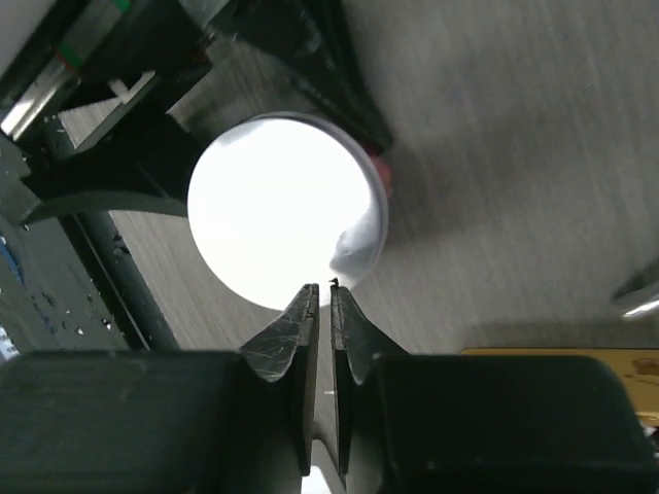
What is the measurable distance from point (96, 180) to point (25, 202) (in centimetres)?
2.7

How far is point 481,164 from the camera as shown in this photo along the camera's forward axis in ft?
0.659

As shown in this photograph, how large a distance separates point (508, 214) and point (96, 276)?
278mm

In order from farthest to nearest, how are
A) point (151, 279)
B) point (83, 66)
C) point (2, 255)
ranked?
point (2, 255) > point (151, 279) > point (83, 66)

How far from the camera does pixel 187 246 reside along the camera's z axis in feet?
0.848

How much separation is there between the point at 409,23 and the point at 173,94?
0.381 feet

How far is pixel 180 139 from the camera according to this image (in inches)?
8.10

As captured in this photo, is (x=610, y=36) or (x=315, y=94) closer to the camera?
(x=315, y=94)

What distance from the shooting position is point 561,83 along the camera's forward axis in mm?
182

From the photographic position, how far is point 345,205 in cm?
15.3

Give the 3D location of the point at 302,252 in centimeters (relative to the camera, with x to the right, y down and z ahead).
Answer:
(-1.2, 0.2, 16.4)

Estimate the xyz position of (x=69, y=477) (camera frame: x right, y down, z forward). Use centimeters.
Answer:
(-2.1, 1.8, 3.1)

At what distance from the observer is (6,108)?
126mm

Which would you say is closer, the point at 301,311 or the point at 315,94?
the point at 301,311

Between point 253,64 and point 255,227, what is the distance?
0.101 metres

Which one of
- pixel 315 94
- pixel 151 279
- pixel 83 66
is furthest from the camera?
pixel 151 279

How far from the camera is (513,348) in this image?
228mm

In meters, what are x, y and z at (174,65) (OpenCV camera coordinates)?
(-0.060, -0.070, 0.154)

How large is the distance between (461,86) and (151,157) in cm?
15.0

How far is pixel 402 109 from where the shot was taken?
202mm

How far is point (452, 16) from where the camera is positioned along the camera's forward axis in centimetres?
18.4

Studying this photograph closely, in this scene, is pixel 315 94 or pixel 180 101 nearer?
pixel 315 94

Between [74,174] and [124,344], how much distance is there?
190mm
